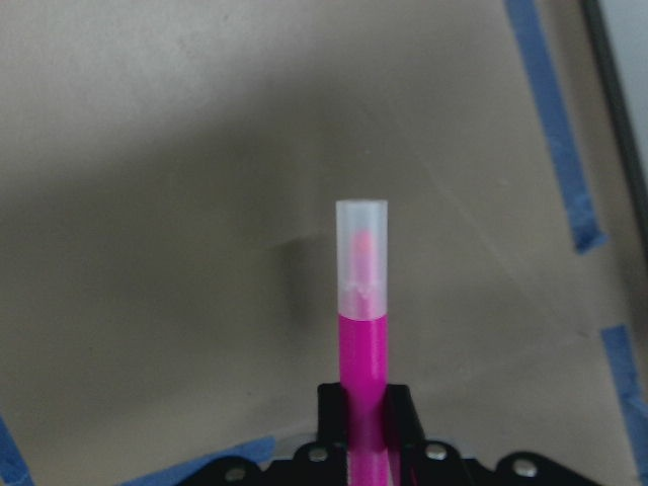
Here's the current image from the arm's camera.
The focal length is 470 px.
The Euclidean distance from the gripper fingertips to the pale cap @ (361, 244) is 61 millimeters.
